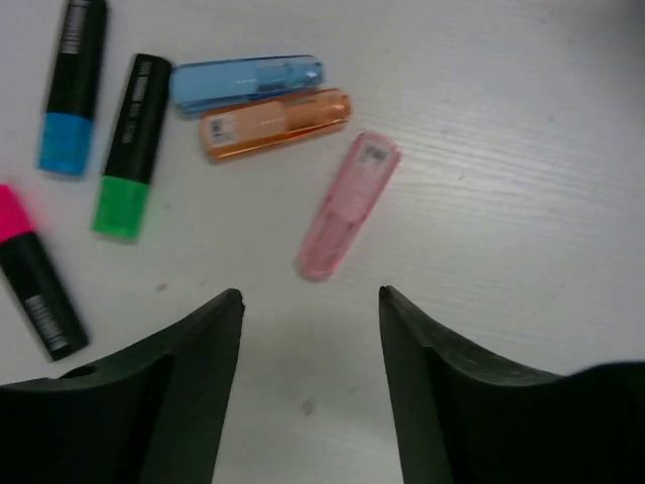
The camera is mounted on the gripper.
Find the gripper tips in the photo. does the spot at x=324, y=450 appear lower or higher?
In the photo, the spot at x=324, y=450 appears lower than the gripper tips.
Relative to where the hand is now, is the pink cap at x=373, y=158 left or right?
The pink cap at x=373, y=158? right.
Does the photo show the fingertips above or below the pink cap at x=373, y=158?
In the photo, the fingertips are below the pink cap at x=373, y=158.
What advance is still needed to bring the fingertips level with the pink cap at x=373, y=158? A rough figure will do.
Something like 9 cm.
